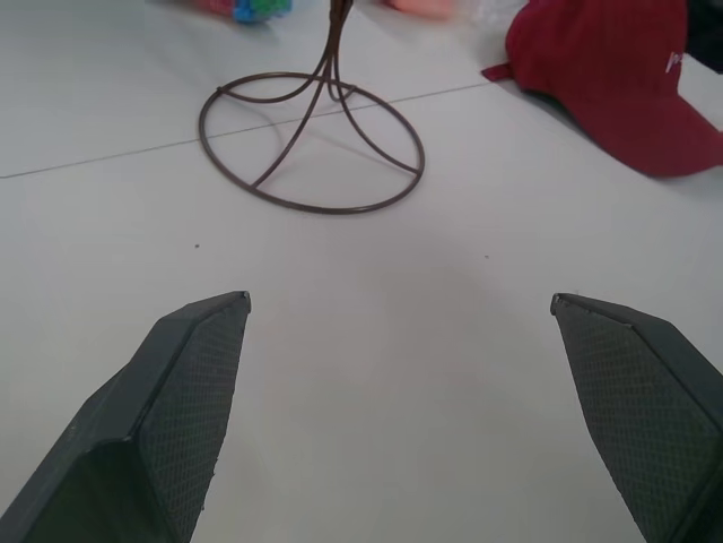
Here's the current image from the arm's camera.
Quick one: depth of the surface at (599, 441)?
Answer: 83 mm.
Quick one: depth of the surface at (259, 152)?
Answer: 282 mm.
Quick one: depth of the surface at (610, 78)?
Answer: 394 mm.
Quick one: depth of the surface at (310, 144)?
Answer: 299 mm.
Quick one: depth of the surface at (703, 221)?
Answer: 363 mm.
Quick one: depth of the surface at (721, 158)?
Answer: 396 mm.
Camera-to-surface at (359, 105) range?
Answer: 344 mm.
